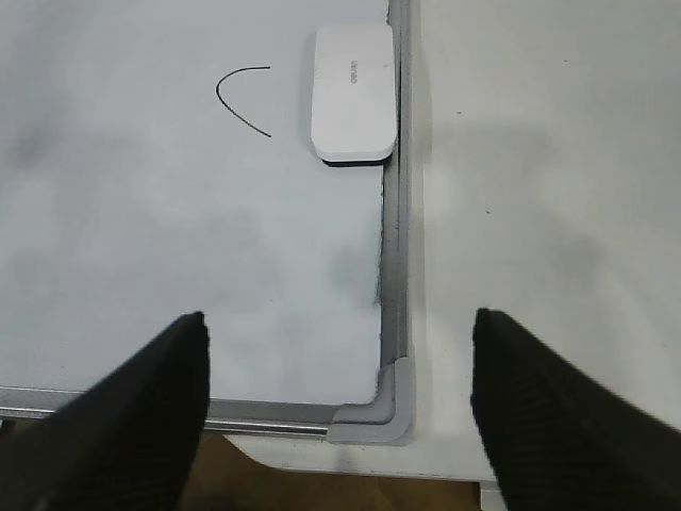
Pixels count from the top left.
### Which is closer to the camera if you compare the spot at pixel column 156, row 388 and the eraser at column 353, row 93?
The spot at pixel column 156, row 388.

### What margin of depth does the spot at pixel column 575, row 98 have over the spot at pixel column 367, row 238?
~6.0 cm.

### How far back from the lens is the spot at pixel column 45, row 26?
~47.9 cm.

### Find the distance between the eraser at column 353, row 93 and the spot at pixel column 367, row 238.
~11.7 cm.

